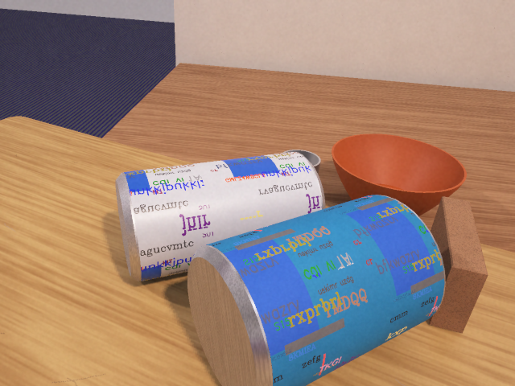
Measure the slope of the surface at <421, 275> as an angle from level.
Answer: 58 degrees
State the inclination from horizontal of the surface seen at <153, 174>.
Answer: 3 degrees
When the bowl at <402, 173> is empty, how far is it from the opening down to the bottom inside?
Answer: 0.038 m
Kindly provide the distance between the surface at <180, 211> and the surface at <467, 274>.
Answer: 0.157 m
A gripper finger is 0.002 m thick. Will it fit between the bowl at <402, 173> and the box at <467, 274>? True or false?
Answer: True
